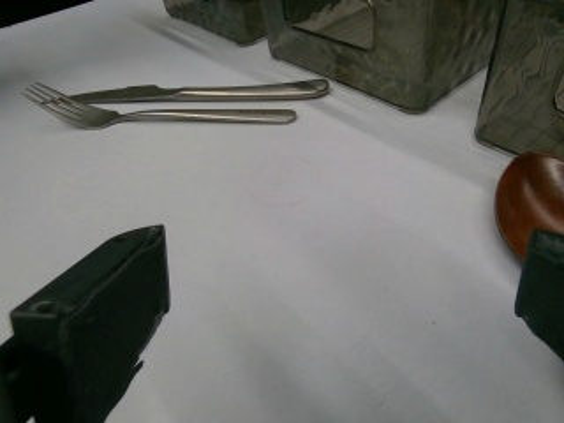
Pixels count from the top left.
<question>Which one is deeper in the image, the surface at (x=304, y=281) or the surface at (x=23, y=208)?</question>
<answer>The surface at (x=23, y=208).</answer>
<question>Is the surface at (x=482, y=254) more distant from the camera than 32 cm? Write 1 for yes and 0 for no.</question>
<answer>0</answer>
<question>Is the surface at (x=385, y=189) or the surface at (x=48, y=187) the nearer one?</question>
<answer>The surface at (x=385, y=189).</answer>
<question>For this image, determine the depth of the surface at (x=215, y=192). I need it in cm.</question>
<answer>21.2 cm.</answer>
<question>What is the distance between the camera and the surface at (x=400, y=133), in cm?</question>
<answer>22.2 cm.</answer>
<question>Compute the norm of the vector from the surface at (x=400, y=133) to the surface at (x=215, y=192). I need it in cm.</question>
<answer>11.2 cm.</answer>
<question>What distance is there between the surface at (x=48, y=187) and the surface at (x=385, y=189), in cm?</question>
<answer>20.1 cm.</answer>
